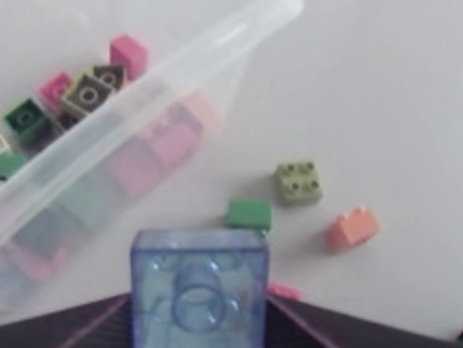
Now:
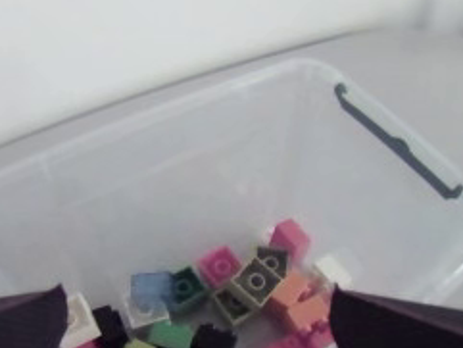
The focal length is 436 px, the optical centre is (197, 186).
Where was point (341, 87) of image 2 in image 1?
out of view
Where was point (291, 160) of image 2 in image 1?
out of view
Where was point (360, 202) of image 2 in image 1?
[180, 1]
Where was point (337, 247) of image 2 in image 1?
[172, 53]
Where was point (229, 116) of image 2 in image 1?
out of view
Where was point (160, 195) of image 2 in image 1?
out of view
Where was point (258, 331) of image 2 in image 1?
hidden
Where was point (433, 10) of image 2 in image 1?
out of view
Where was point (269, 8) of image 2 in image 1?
out of view
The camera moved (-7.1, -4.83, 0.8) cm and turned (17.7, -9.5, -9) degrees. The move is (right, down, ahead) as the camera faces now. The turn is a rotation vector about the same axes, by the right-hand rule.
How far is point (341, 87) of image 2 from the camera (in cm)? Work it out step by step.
Same point in image 1: out of view, so can't triangulate
Depth ≈ 29.6 cm
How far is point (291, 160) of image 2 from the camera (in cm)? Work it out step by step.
Same point in image 1: out of view, so can't triangulate
Depth ≈ 36.0 cm
